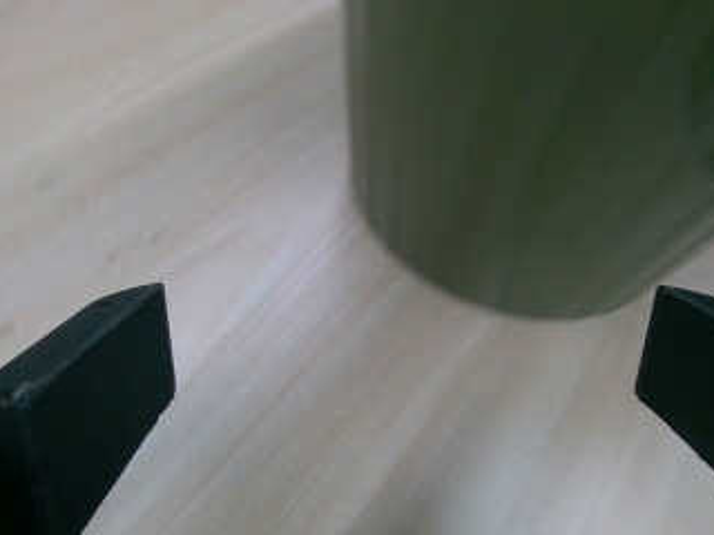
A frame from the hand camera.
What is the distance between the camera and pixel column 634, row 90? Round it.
About 11 centimetres.
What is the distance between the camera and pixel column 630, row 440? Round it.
About 17 centimetres.
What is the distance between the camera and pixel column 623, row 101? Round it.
About 11 centimetres.
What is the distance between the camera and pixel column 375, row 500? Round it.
About 16 centimetres.
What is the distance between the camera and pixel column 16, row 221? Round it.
About 21 centimetres.
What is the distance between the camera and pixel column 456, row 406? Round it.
About 18 centimetres.
